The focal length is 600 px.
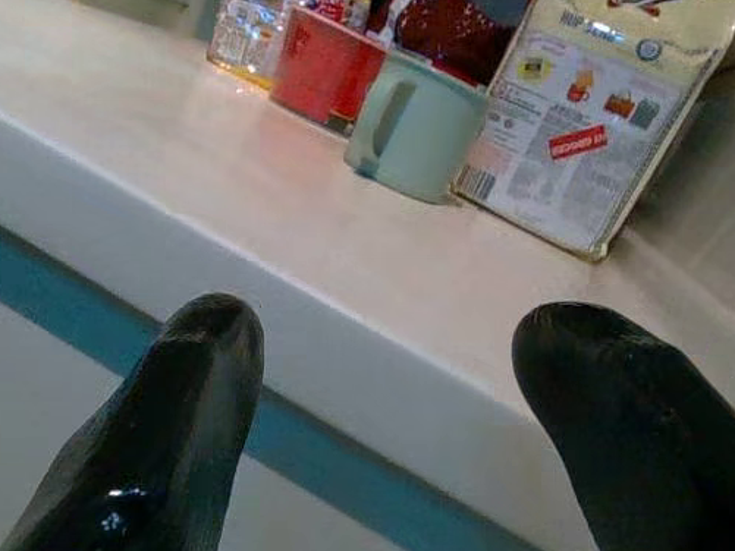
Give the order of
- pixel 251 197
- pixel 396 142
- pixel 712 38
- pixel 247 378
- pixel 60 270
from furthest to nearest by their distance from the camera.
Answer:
pixel 712 38
pixel 396 142
pixel 251 197
pixel 60 270
pixel 247 378

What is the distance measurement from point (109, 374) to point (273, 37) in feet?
1.60

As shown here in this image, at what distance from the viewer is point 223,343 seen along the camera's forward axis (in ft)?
0.26

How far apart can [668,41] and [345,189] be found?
0.975 feet

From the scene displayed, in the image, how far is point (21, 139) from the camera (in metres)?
0.19

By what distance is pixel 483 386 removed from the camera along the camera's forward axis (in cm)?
17.0

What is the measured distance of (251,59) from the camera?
0.62 metres

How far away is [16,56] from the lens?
10.65 inches

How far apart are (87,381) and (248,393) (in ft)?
0.51

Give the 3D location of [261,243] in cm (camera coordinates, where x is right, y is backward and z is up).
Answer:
(-3.5, -19.3, 1.0)

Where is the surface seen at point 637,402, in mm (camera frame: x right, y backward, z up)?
(32, -70, -15)

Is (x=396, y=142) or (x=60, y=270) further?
(x=396, y=142)

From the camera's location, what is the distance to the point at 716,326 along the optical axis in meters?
0.32

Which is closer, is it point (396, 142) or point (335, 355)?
point (335, 355)

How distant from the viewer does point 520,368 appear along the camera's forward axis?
0.350 feet

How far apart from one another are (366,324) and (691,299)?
0.27 metres

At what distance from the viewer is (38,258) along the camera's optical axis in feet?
0.69

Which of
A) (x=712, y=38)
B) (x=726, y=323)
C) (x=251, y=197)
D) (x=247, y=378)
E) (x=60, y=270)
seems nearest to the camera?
(x=247, y=378)

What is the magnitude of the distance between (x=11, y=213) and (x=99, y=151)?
0.04m

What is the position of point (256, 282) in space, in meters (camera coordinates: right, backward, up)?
(-0.034, -0.177, -0.002)

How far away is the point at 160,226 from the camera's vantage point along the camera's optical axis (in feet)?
0.59

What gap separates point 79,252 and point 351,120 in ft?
1.25
